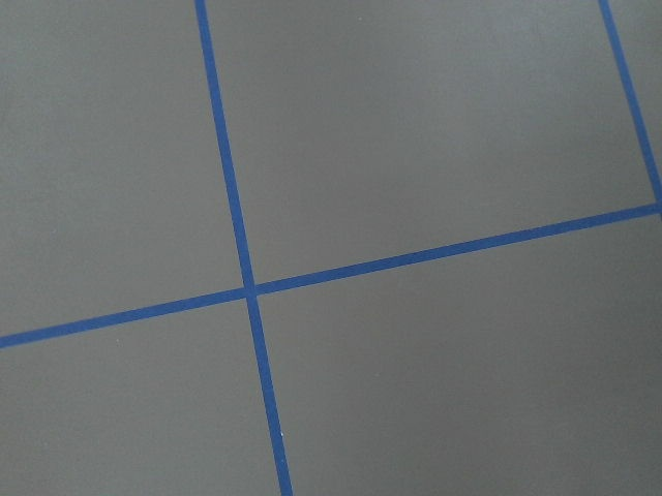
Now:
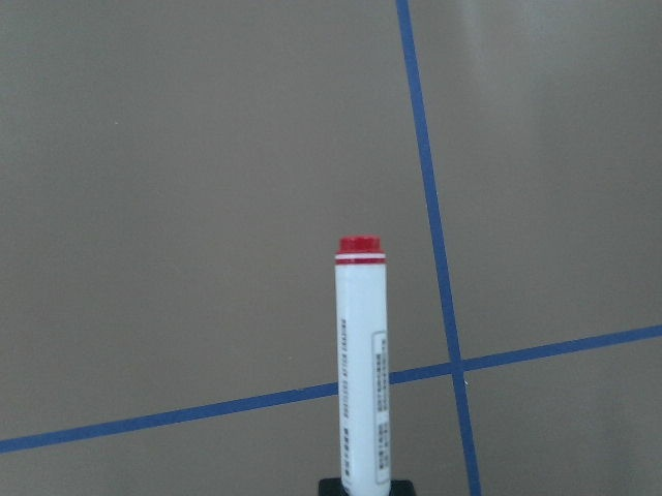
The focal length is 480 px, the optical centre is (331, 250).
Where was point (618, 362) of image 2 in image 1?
out of view
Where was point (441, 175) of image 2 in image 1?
[626, 49]
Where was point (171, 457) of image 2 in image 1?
[422, 293]
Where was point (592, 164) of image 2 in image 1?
out of view
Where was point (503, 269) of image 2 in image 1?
out of view
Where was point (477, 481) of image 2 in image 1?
out of view
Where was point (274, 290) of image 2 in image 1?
[497, 148]
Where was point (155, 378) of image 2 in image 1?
[404, 225]
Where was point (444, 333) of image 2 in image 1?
[647, 179]
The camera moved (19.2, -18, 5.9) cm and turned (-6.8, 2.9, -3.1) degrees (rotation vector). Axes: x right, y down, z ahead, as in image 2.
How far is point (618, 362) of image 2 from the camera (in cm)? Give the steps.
Match in image 1: out of view, so can't triangulate
Depth ≈ 42.2 cm
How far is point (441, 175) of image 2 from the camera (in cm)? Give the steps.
Match in image 1: (626, 49)
Lens distortion: small
With the camera's turn undone = (626, 49) rotated by (6.8, -2.9, 3.1) degrees = (621, 2)
Disparity in x = 621 - 441 = 180 px
Pixels from centre = 621 - 331 = 290 px
Depth = (focal length * move right - pixels from centre * move ahead) / disparity = (480 * 19.2 - 290 * 5.9) / 180 = (9216 - 1711) / 180 = 7505 / 180 = 41.7 cm
